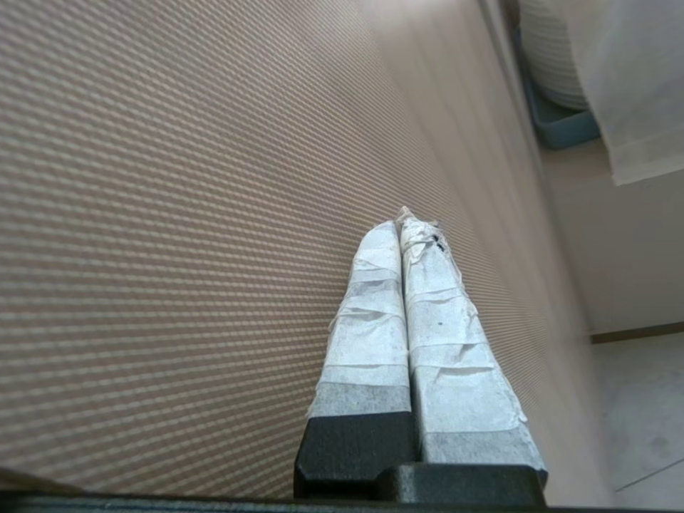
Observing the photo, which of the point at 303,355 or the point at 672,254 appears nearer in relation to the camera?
the point at 303,355

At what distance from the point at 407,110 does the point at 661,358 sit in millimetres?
777

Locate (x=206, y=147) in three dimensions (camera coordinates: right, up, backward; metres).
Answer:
(-0.033, 0.027, -0.115)

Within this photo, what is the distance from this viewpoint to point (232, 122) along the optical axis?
122 mm

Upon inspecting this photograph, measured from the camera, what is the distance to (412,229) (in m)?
0.13

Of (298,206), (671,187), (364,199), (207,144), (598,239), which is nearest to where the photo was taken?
(207,144)

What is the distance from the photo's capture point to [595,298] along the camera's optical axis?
69.8 centimetres

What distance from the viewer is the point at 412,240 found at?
0.12 m

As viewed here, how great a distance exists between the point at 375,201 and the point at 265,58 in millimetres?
65

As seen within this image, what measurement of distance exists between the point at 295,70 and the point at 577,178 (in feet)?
1.61

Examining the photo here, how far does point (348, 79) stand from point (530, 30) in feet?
1.41

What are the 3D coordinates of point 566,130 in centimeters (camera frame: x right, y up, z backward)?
(27.2, 15.2, -53.8)

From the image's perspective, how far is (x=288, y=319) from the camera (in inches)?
5.03

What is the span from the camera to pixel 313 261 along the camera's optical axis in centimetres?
14.1

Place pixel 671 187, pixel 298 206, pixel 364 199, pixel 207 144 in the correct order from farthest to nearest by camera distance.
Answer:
pixel 671 187 → pixel 364 199 → pixel 298 206 → pixel 207 144

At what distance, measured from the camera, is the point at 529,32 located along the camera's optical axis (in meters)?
0.50

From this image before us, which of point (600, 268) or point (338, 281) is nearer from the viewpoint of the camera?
point (338, 281)

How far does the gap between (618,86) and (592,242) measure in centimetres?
20.9

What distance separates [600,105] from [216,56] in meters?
0.52

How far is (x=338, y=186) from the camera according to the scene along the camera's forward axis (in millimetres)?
157

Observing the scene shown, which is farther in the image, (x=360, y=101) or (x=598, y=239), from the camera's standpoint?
(x=598, y=239)

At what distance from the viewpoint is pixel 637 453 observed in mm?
685

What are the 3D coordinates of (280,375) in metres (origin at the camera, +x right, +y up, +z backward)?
(-0.016, -0.032, -0.122)
